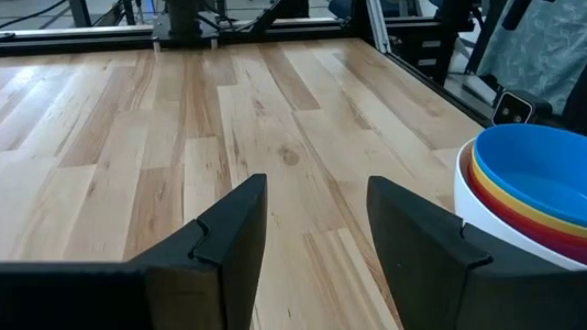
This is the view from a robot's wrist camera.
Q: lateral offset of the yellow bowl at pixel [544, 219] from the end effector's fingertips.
142 millimetres right.
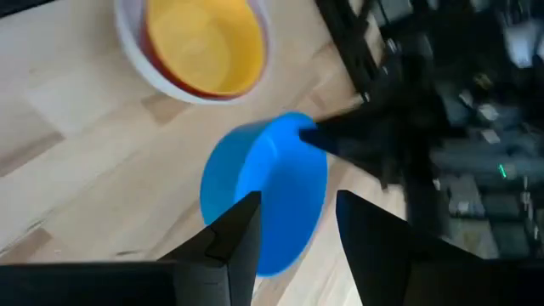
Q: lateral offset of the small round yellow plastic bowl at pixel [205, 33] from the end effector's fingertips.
90 millimetres left.
